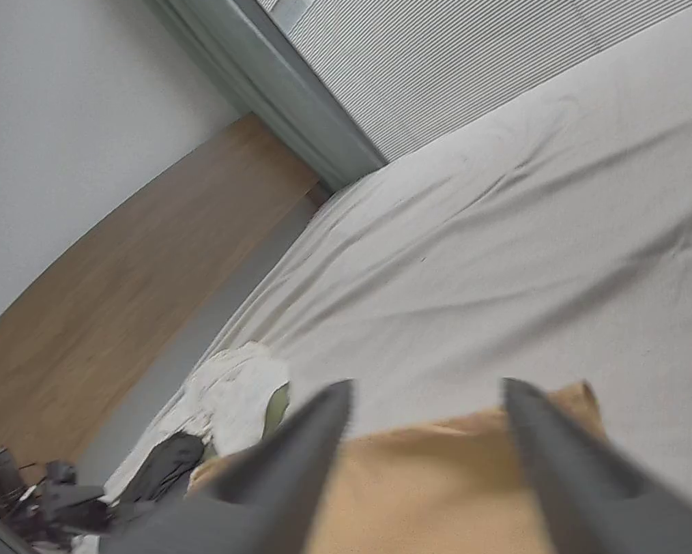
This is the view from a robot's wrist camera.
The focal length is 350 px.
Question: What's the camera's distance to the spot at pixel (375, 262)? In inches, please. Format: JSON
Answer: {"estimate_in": 24.2}

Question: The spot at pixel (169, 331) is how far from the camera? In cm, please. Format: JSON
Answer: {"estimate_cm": 102.4}

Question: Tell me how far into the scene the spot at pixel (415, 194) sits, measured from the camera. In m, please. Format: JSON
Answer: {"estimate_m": 0.736}

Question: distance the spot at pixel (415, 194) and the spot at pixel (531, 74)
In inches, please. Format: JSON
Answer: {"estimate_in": 19.9}

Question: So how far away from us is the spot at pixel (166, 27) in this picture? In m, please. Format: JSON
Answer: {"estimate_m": 1.181}

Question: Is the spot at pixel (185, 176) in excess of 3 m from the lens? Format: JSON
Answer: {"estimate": false}

